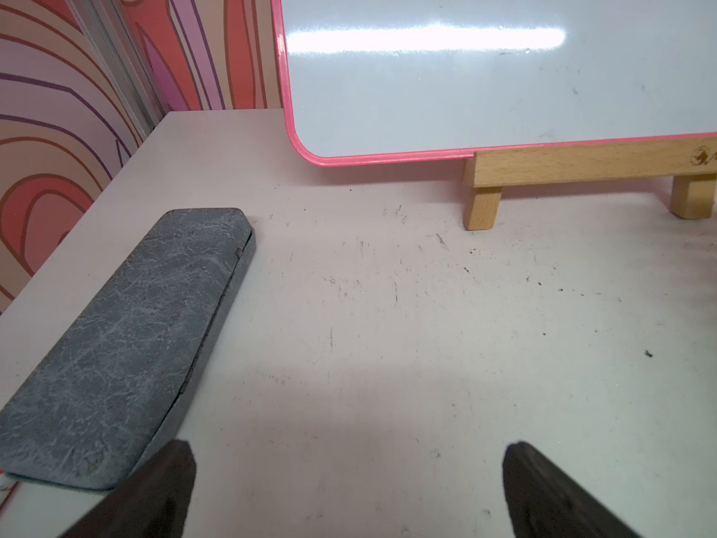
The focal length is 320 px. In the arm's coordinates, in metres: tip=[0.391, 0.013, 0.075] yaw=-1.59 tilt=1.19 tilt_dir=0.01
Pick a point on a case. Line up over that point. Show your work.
Case: at (116, 345)
Going straight down, the gripper lands at: (358, 501)
Gap right in the image ≈ -0.122 m
Gap up in the image ≈ 0.059 m
Image right, in the arm's axes = (cos(yaw), sin(yaw)) = (cos(-1.59), sin(-1.59)) = (-0.019, -1.000)
Image up, in the arm's axes = (-sin(yaw), cos(yaw)) = (1.000, -0.019)
Move = gap right * image right + gap up * image up = -0.122 * (-0.019, -1.000) + 0.059 * (1.000, -0.019) = (0.061, 0.121) m
New position = tip + move = (0.391, 0.013) + (0.061, 0.121) = (0.452, 0.134) m
Distance to move = sqrt(0.061^2 + 0.121^2) = 0.136 m
Lined up already (within 0.02 m)? 0.136 >= 0.02, so no
